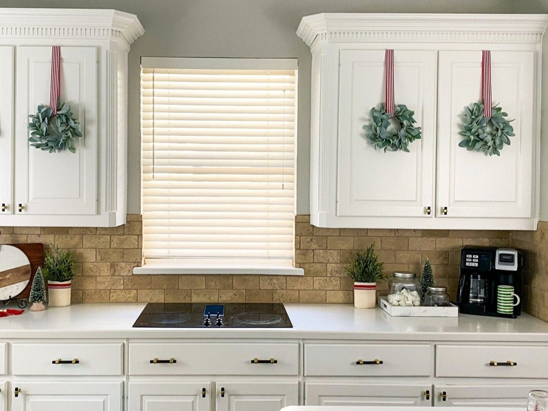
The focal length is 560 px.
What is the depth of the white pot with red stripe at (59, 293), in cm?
294.3
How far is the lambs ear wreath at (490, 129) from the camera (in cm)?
268.6
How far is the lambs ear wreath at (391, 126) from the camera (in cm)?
268.6
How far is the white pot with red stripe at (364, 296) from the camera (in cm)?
294.9
